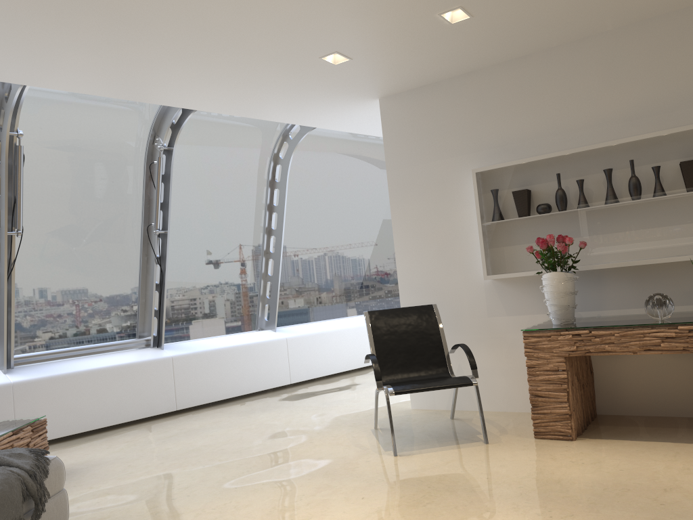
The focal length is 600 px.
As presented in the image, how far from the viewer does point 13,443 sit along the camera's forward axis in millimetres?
4106

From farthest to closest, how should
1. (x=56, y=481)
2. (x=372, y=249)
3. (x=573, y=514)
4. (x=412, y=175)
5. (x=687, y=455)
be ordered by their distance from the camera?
1. (x=372, y=249)
2. (x=412, y=175)
3. (x=687, y=455)
4. (x=56, y=481)
5. (x=573, y=514)

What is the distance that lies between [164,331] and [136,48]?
337cm

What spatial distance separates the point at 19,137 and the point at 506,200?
4.20 meters

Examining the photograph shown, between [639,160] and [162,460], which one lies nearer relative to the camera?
[639,160]

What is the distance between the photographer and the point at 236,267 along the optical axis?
24.3 feet

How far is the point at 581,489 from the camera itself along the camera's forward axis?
311cm

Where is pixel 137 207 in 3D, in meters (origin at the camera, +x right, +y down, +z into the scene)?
(-2.22, -0.56, 6.39)

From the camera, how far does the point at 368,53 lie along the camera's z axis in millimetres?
4510

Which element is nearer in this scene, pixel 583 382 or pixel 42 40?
pixel 42 40

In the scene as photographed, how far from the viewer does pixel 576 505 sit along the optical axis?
2.92 metres

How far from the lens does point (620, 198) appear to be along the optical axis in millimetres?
4359

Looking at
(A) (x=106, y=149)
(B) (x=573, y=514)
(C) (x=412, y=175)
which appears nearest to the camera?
(B) (x=573, y=514)

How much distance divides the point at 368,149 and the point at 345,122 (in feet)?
6.72

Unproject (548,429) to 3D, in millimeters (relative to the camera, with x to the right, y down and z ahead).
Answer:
(1372, 1152, 4077)

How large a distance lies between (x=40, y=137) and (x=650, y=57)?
17.1 feet

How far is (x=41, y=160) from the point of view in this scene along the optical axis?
18.6ft

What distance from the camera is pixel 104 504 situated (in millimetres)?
3668

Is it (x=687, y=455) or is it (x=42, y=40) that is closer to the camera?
(x=687, y=455)

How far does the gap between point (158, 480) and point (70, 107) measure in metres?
3.52

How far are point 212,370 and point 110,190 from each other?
222 centimetres

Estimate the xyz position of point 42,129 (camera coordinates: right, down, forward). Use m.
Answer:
(-2.82, -1.21, 5.57)

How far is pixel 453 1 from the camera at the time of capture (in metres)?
3.81
